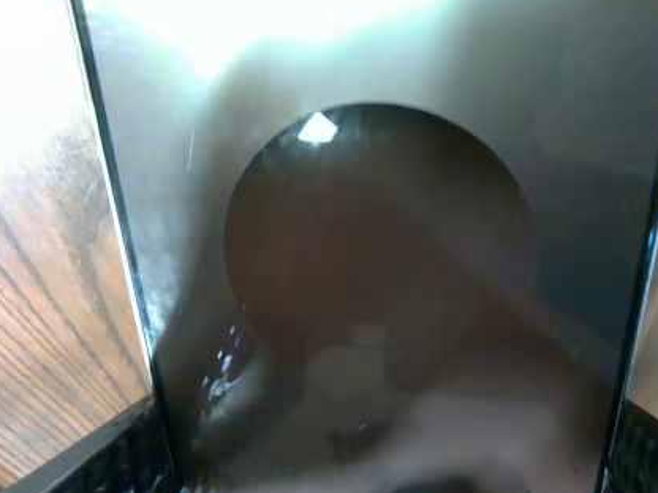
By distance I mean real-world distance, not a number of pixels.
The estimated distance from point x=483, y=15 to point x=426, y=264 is 1.4 in.
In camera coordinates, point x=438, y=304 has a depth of 3.1 in.
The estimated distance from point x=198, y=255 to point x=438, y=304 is 1.4 in.
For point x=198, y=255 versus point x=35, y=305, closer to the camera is point x=198, y=255.
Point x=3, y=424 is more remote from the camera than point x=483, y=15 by 9.5 in.
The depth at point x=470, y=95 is 2.6 in.
